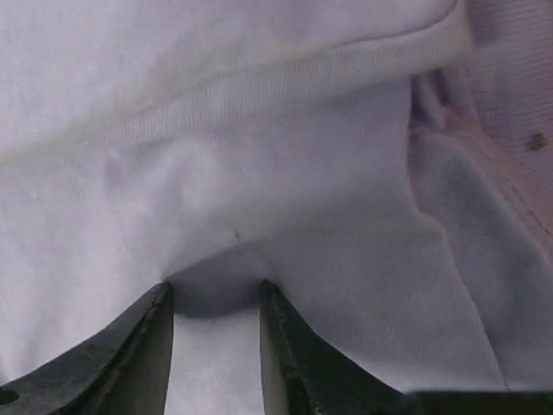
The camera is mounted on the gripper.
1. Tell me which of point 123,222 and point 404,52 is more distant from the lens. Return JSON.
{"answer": "point 123,222"}
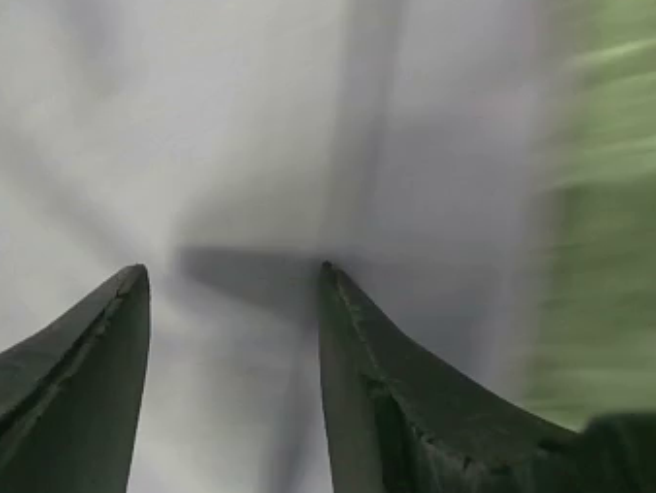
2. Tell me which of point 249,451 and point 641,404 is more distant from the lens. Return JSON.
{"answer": "point 249,451"}
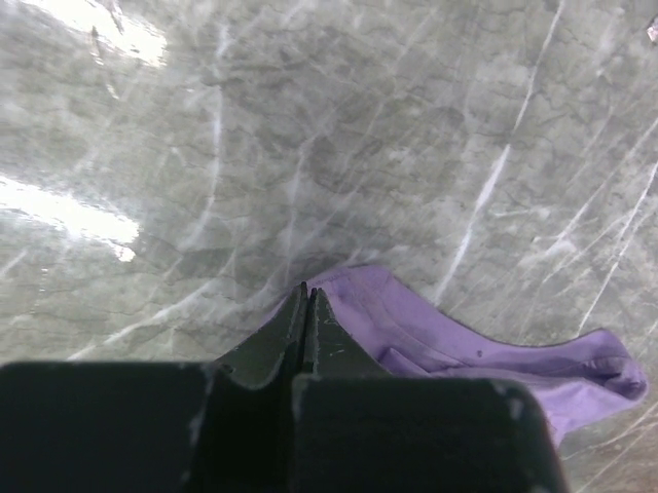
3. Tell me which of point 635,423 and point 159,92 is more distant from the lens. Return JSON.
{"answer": "point 635,423"}
